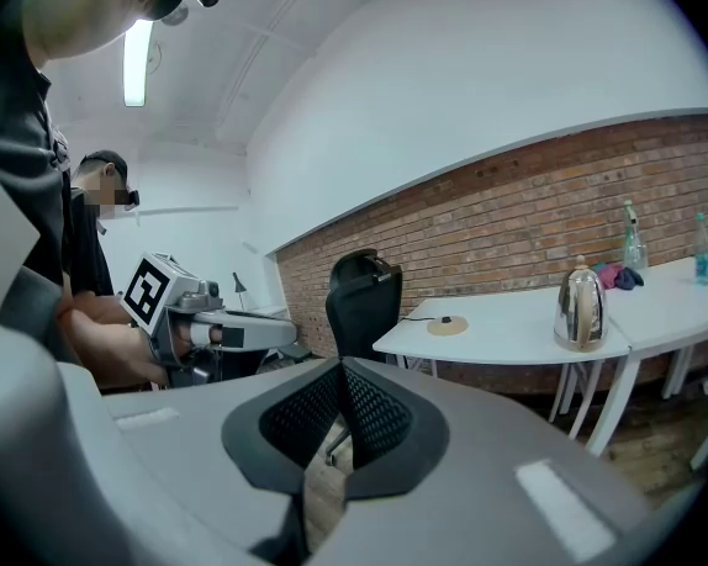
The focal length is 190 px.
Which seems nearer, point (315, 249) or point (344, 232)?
point (344, 232)

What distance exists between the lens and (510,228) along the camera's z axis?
762 millimetres

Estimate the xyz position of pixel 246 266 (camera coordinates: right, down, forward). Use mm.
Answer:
(-1379, -188, 2171)

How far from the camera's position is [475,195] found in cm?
82.9

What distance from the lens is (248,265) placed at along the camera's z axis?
219.7 cm

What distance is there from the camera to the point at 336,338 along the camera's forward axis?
0.708 meters

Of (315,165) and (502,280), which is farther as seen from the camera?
(315,165)

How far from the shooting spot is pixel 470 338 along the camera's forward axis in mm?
566

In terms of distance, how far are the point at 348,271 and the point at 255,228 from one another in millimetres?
2120

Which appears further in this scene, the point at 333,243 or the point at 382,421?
the point at 333,243

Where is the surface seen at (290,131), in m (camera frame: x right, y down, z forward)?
(-0.620, -1.493, 1.444)

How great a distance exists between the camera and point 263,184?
195.5cm

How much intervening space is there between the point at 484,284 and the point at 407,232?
1.788 ft

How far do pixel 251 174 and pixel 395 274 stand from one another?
8.315 feet

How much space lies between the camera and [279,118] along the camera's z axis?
1518mm

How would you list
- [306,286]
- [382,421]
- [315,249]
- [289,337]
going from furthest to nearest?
1. [306,286]
2. [315,249]
3. [289,337]
4. [382,421]

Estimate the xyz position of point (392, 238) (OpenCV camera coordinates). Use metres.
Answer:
(0.262, -0.296, 1.218)

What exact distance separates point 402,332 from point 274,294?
201.5cm

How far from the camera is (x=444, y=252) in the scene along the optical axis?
1.017m

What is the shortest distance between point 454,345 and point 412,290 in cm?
66.9

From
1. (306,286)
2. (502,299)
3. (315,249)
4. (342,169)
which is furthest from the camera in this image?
(306,286)

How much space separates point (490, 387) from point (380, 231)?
49.64 inches

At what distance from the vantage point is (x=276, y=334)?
0.175 metres
